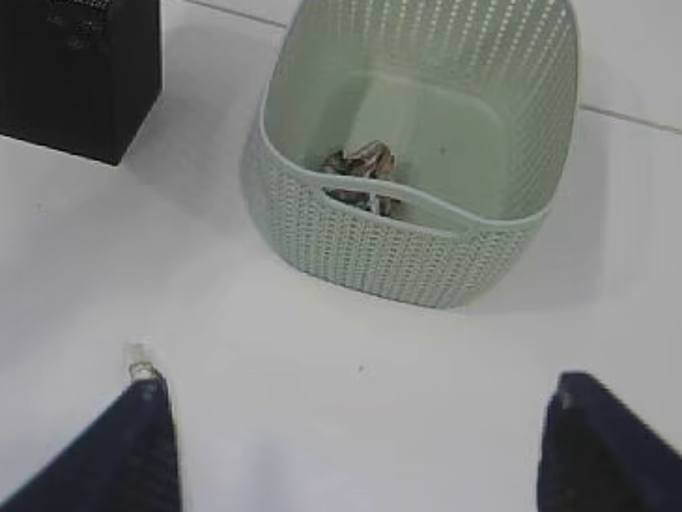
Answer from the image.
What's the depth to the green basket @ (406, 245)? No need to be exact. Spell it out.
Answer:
Forty-three centimetres.
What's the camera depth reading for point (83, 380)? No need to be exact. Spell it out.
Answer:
Forty-four centimetres.
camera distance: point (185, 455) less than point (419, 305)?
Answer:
Yep.
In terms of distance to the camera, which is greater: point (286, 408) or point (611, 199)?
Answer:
Point (611, 199).
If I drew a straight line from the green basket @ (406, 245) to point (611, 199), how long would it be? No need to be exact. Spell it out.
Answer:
Nineteen centimetres.
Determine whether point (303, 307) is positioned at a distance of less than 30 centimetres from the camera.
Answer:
Nope.
